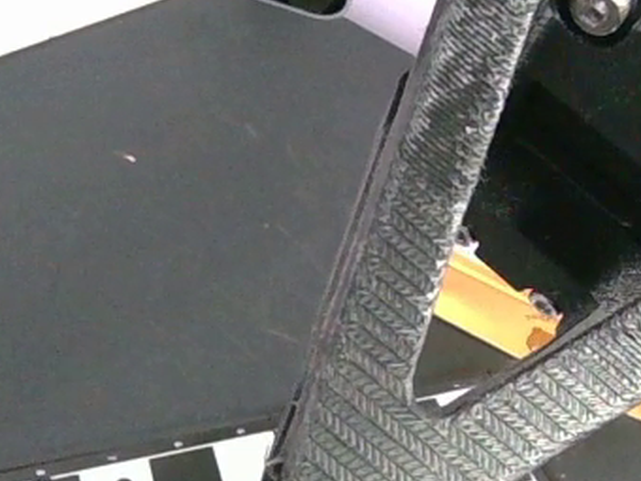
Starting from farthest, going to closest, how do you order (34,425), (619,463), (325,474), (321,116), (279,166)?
(321,116) > (279,166) > (619,463) > (34,425) > (325,474)

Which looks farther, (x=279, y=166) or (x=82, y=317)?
(x=279, y=166)

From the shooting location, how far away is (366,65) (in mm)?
697

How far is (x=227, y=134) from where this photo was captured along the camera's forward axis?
0.581m

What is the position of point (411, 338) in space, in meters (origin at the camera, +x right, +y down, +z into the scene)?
(0.010, 0.011, 0.079)

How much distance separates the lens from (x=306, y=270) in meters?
0.490

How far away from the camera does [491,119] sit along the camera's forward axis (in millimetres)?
82

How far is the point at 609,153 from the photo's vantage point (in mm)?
108

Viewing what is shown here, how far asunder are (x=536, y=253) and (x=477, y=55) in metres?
0.047

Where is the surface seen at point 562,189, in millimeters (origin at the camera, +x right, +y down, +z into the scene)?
(40, -8, 119)

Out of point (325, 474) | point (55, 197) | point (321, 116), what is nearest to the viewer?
point (325, 474)

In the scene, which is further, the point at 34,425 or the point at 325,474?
the point at 34,425

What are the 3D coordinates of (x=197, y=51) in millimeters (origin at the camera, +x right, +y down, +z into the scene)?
(-104, -161, 659)

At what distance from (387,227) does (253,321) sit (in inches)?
14.82

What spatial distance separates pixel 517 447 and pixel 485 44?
1.75 inches

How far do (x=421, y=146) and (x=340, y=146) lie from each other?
0.520m

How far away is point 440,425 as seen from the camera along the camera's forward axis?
0.077 m

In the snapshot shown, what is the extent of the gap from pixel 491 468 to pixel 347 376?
18 millimetres

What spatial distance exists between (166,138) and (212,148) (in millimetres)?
33

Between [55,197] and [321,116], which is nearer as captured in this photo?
[55,197]

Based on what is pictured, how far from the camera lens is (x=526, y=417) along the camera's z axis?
7.7 centimetres

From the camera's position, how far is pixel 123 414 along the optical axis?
15.37 inches

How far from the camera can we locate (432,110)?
82mm
